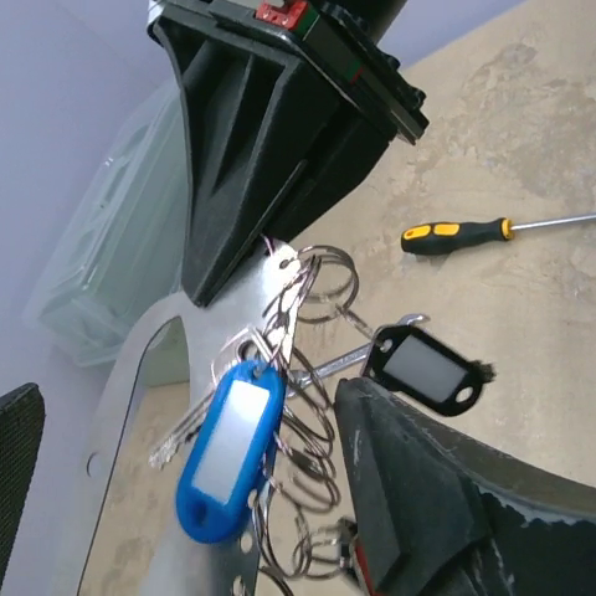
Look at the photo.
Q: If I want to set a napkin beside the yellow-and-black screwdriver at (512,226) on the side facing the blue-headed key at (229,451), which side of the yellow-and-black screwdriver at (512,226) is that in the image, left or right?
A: left
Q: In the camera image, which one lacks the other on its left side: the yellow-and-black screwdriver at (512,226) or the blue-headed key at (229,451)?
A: the blue-headed key
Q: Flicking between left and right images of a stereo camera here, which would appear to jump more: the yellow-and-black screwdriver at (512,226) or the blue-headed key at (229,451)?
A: the blue-headed key
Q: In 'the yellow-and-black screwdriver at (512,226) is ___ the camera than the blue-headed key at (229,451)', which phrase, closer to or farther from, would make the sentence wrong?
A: closer to
